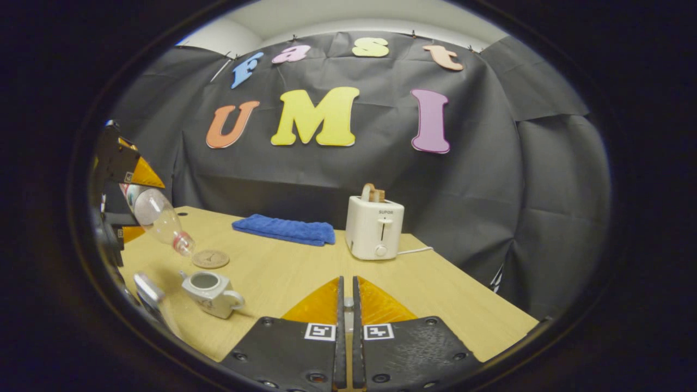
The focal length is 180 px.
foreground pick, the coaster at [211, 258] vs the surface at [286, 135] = coaster at [211, 258]
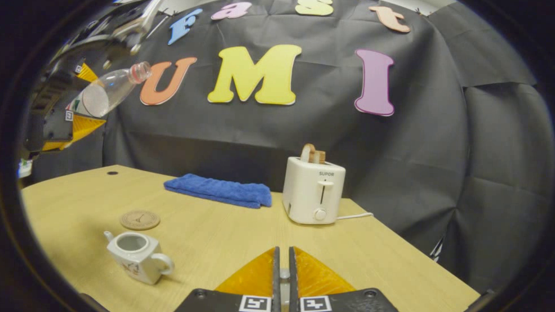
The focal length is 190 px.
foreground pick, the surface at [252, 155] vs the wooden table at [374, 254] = wooden table at [374, 254]
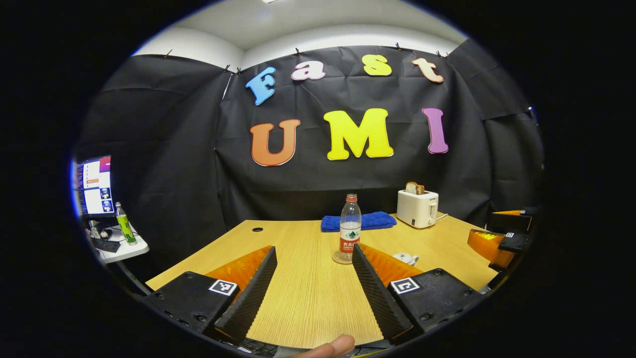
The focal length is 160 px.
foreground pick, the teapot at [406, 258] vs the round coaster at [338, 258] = teapot
